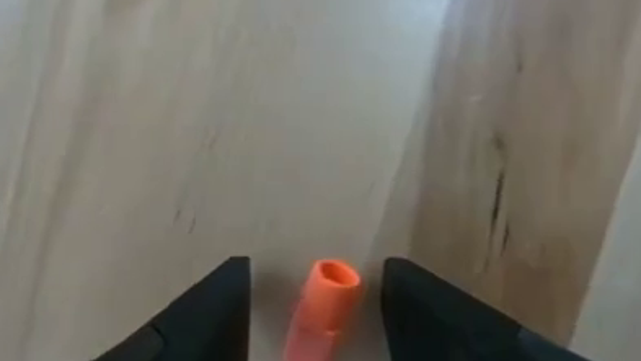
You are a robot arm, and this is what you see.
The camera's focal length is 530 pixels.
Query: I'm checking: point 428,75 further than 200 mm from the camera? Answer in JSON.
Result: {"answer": false}
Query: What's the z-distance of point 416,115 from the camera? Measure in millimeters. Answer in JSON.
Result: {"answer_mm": 111}
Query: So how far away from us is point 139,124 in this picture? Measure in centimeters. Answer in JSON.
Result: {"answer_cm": 11.0}
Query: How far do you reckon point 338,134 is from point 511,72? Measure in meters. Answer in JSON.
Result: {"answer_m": 0.037}
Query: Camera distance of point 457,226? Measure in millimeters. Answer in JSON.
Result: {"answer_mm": 112}
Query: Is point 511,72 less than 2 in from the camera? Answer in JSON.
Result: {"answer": false}
